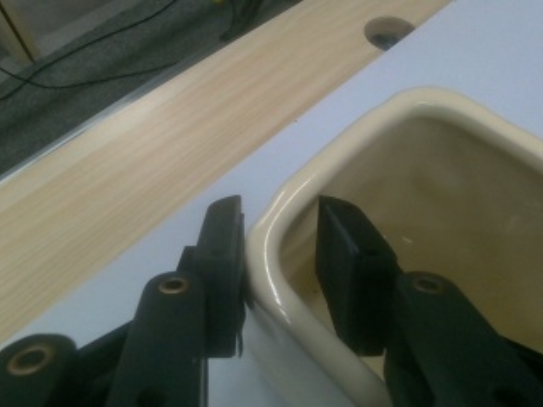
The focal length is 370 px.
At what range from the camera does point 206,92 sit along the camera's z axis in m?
0.276

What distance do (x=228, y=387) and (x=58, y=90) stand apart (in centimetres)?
125.6

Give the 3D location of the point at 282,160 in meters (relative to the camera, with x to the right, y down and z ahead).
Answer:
(0.006, -0.026, 0.222)

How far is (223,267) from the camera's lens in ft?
0.246

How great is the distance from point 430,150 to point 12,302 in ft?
0.700

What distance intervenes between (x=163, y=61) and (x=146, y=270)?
1.221 meters

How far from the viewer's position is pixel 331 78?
29.4 cm

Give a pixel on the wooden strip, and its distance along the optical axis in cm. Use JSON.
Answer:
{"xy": [95, 195], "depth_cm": 22.5}

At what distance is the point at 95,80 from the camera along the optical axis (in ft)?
3.833

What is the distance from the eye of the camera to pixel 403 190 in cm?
11.9

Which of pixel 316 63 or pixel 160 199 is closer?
pixel 160 199

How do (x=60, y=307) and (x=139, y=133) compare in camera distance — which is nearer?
(x=60, y=307)

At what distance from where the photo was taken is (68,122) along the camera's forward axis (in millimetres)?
1076

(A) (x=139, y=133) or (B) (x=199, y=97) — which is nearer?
(A) (x=139, y=133)

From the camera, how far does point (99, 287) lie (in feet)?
0.574

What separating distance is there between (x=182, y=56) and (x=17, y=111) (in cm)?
55.5

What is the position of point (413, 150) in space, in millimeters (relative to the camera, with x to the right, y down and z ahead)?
(37, -14, 99)

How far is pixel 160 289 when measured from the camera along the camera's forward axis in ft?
0.222
